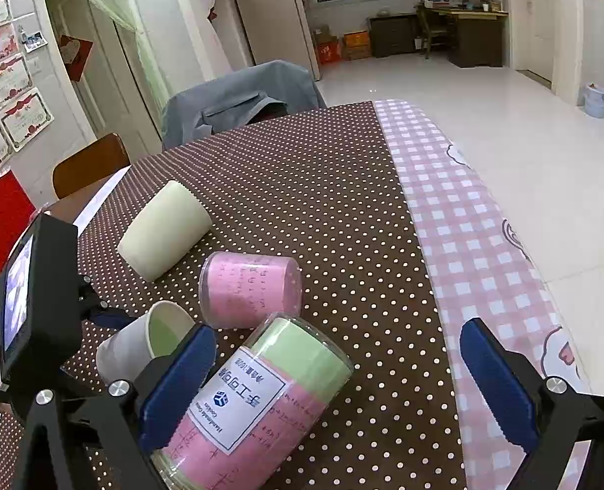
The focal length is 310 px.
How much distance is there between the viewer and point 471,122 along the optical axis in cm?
181.8

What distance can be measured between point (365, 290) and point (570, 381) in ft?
0.610

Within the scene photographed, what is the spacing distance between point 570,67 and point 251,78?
284.5 cm

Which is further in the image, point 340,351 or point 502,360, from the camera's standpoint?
point 340,351

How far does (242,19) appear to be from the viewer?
9.161 ft

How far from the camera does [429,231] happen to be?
27.9 centimetres

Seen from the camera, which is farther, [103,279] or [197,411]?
[103,279]

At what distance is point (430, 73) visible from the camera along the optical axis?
2.733m

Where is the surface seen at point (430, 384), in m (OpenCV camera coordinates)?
(0.085, 0.096, 0.180)

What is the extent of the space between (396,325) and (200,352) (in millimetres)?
161

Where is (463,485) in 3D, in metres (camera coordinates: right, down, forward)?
(0.092, 0.149, 0.124)

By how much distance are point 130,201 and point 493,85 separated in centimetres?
313.3

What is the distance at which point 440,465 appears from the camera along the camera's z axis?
0.456 ft

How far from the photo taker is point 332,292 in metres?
0.261

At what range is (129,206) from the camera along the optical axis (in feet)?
1.672

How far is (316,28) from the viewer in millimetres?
3762

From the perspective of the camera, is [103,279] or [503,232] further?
[103,279]

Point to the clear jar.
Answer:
(252, 422)
